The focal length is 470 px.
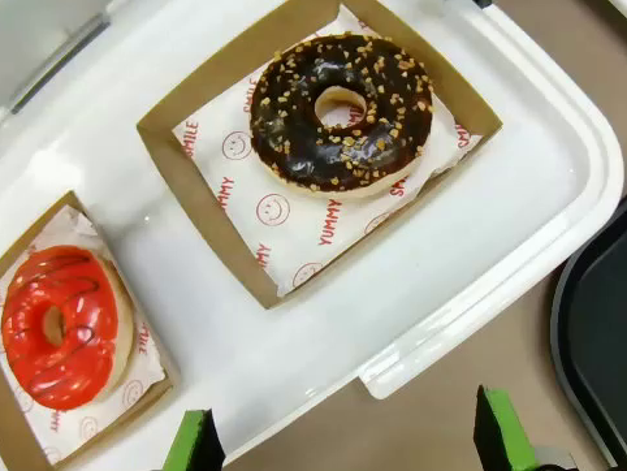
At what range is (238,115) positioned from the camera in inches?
10.47

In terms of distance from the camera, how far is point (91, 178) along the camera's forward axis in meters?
0.285

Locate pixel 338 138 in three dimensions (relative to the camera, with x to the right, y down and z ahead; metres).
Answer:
(0.012, -0.045, 0.215)

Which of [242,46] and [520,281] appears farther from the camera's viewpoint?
[242,46]

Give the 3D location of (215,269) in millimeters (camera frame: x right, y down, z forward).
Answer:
(-54, 19, 254)

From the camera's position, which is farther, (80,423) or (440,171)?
(80,423)

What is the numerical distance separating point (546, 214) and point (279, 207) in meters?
0.140

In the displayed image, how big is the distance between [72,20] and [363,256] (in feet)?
0.823

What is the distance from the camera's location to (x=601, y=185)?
0.674 feet

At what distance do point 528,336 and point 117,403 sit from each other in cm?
23.0

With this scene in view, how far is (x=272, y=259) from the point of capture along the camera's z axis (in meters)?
0.244

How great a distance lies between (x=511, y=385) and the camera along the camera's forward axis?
0.215 m

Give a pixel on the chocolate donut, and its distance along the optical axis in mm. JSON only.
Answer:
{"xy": [341, 109], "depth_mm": 242}

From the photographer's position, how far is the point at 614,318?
8.25 inches

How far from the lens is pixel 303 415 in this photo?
23.2 centimetres

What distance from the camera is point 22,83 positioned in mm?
283

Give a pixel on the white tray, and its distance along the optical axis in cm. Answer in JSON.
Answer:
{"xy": [436, 275], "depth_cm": 22.7}

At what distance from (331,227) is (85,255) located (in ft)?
0.443

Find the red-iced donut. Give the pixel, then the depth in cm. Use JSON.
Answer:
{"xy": [60, 325], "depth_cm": 24.4}

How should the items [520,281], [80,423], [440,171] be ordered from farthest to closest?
1. [80,423]
2. [440,171]
3. [520,281]
